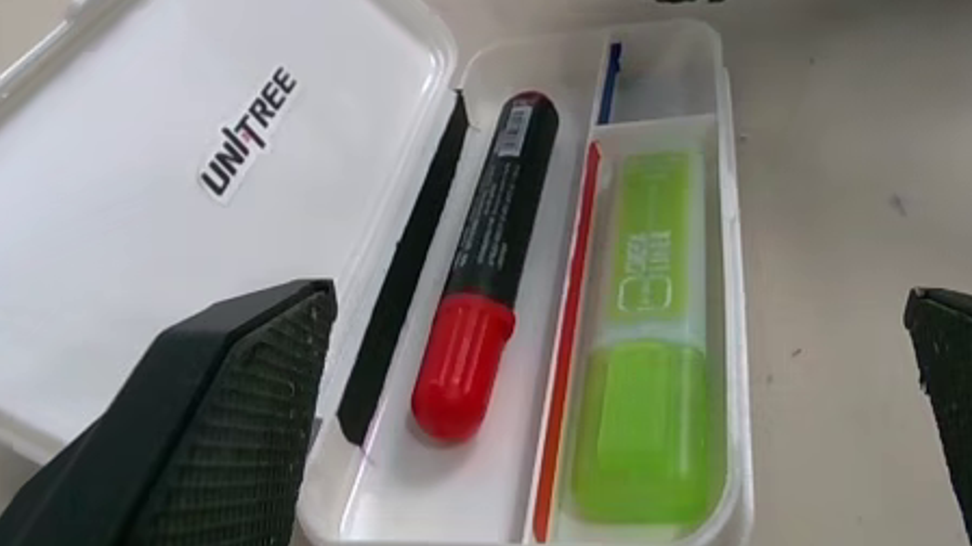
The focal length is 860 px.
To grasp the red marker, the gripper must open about 1.7 centimetres.
